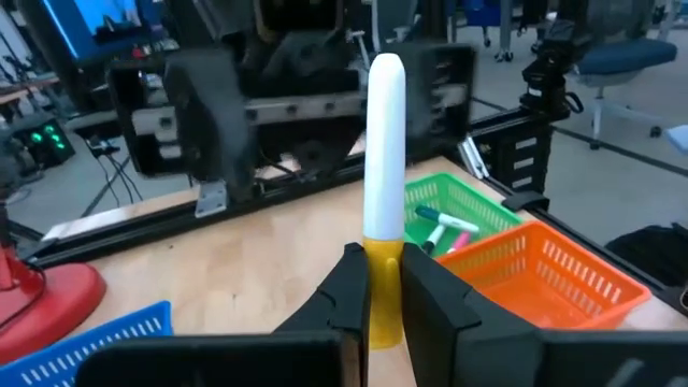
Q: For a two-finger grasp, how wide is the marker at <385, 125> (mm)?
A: Somewhere near 11 mm.
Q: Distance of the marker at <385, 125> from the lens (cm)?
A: It's roughly 9.7 cm from the lens.
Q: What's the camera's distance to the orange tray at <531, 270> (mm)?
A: Depth: 354 mm.
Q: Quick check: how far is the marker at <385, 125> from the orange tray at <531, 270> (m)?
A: Close to 0.327 m.
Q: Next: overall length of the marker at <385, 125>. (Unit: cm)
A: Roughly 8.4 cm.
